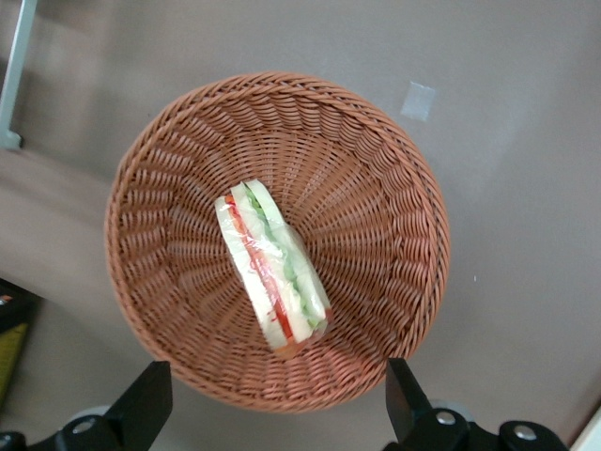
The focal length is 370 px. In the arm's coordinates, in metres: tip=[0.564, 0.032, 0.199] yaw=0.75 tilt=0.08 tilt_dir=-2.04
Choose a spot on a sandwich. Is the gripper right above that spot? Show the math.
Sandwich: pixel (270, 267)
Where the gripper would land: (296, 277)
Error right in the picture ≈ -0.019 m
Error up in the picture ≈ 0.006 m
Picture right, in the arm's axes = (cos(yaw), sin(yaw)) = (cos(0.75), sin(0.75)) = (0.732, 0.682)
Picture up, in the arm's axes = (-sin(yaw), cos(yaw)) = (-0.682, 0.732)
Move = error right · picture right + error up · picture up = -0.019 · (0.732, 0.682) + 0.006 · (-0.682, 0.732) = (-0.018, -0.009) m
Target = tip + move = (0.564, 0.032) + (-0.018, -0.009) = (0.546, 0.023) m
Distance to move = √((-0.018)² + (-0.009)²) = 0.02012 m
Lined up (within 0.02 m)? 0.02012 ≥ 0.02, so no
